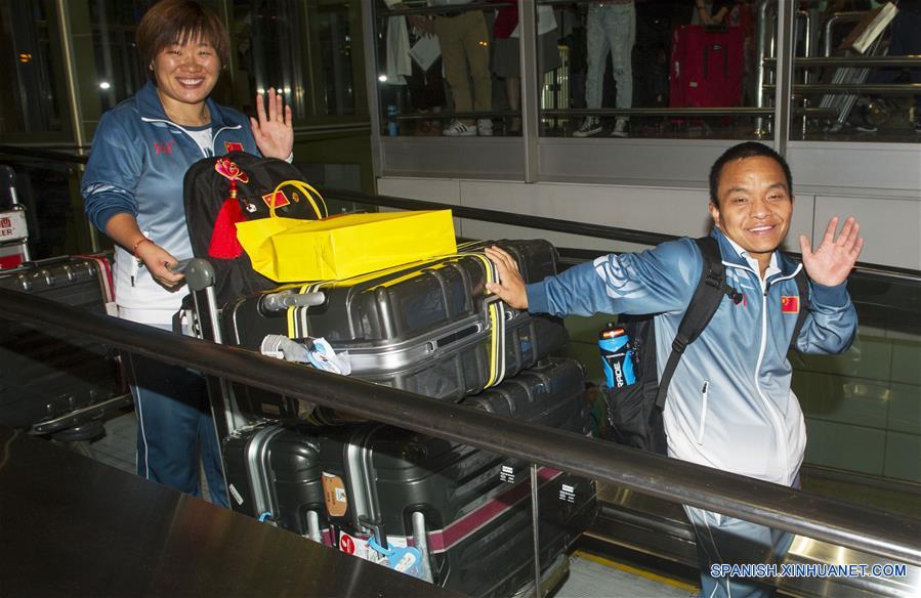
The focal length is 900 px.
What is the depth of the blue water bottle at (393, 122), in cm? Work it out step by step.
Endpoints: (393, 104), (393, 136)
Actual size: about 29.5 cm
Size in pixels = 136 - 104 = 32 px
Depth = focal length * actual size / size in pixels = 900 * 29.5 / 32 = 829.7 cm
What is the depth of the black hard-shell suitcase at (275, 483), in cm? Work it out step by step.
Endpoints: (277, 425), (277, 526)
Actual size: about 29.0 cm
Size in pixels = 526 - 425 = 101 px
Depth = focal length * actual size / size in pixels = 900 * 29.0 / 101 = 258.4 cm
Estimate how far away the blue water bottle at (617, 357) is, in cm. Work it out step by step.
Endpoints: (611, 324), (623, 388)
Actual size: about 18.5 cm
Size in pixels = sqrt((623 - 611)^2 + (388 - 324)^2) = 65 px
Depth = focal length * actual size / size in pixels = 900 * 18.5 / 65 = 256.2 cm
